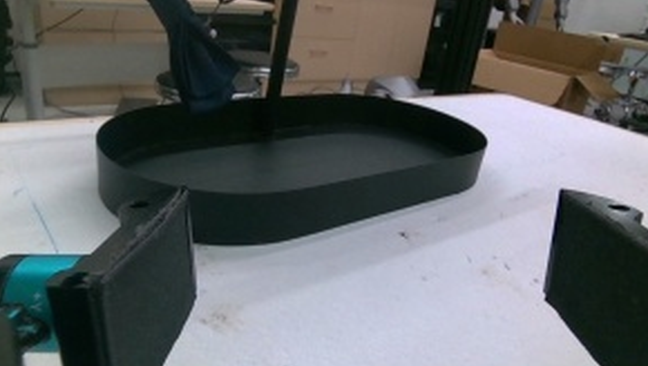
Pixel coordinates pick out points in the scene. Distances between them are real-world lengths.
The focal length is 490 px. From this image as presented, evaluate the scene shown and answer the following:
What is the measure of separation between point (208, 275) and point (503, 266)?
15.8 cm

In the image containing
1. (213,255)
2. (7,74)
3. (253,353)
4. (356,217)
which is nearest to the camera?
(253,353)

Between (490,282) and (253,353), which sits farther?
(490,282)

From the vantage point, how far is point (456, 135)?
0.426 metres

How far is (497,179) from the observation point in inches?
15.40

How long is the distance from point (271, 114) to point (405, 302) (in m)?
0.220

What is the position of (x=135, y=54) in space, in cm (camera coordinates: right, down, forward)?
(-69.0, -46.9, 177.8)

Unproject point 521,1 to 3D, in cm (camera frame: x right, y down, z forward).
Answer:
(134.4, -123.8, 331.4)

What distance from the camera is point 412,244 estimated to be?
0.274 m

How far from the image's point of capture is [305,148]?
39.6 centimetres

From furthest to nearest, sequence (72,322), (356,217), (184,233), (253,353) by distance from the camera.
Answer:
(356,217) → (253,353) → (184,233) → (72,322)

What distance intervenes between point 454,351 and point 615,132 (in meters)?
0.534

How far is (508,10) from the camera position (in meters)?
3.281

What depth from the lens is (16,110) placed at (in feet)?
7.508

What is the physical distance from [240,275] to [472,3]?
1.511 metres

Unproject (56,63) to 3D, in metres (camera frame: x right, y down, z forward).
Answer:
(-0.886, -0.396, 1.609)

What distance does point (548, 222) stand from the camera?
1.077 feet

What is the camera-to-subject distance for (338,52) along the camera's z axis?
128.82 inches

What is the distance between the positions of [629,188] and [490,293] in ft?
0.847

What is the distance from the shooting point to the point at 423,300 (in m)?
0.226

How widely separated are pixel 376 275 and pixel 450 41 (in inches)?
58.69

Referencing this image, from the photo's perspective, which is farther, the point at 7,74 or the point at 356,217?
the point at 7,74

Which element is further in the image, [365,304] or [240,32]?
[240,32]
